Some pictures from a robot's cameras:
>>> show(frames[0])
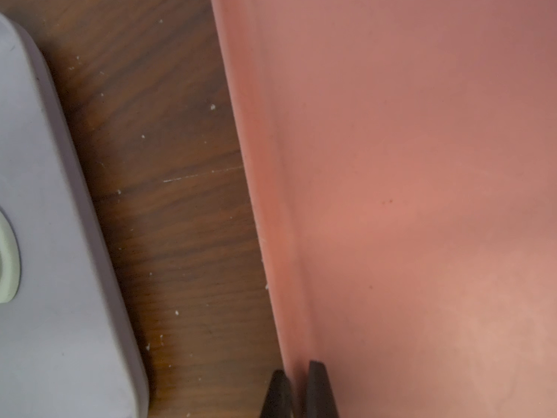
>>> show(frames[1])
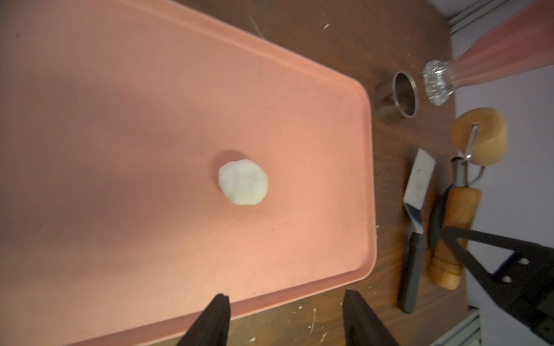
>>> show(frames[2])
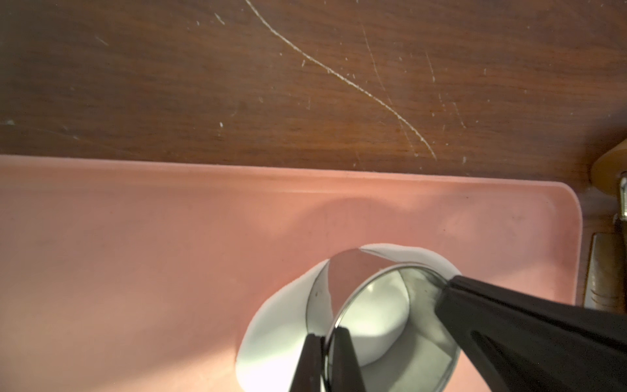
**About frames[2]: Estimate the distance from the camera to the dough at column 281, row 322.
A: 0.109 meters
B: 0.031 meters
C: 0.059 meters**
A

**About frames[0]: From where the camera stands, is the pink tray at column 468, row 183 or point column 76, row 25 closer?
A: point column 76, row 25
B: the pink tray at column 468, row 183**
B

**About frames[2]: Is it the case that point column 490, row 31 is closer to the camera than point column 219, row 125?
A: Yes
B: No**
B

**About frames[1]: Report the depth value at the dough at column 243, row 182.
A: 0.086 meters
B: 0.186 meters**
B

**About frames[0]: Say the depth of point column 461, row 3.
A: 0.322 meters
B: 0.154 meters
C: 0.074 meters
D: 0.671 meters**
C

